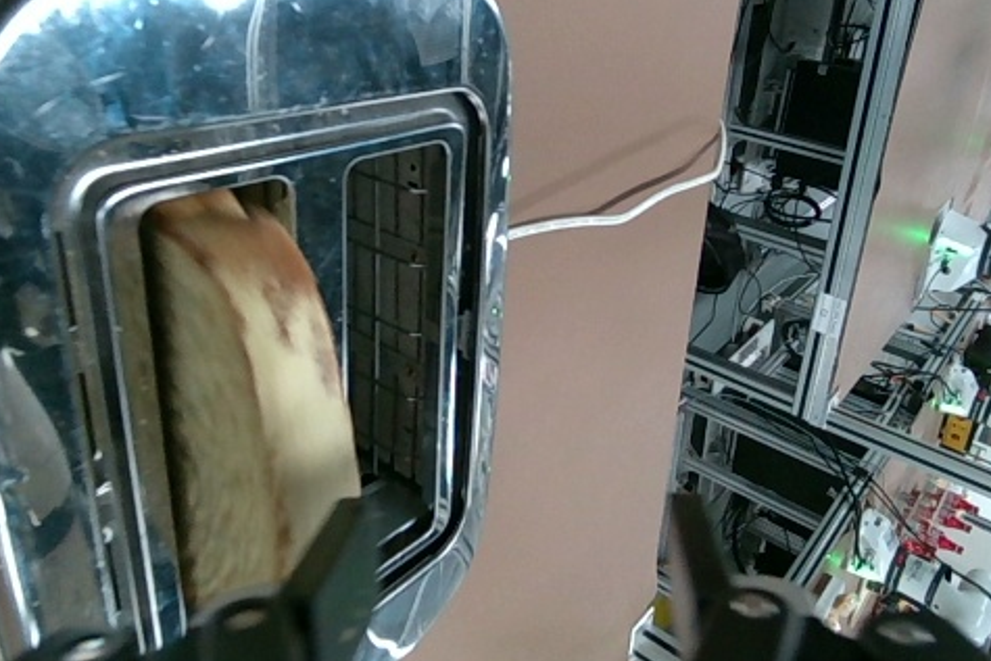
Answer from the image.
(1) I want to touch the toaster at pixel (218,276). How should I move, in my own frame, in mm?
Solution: left by 60, then up by 52, then forward by 3
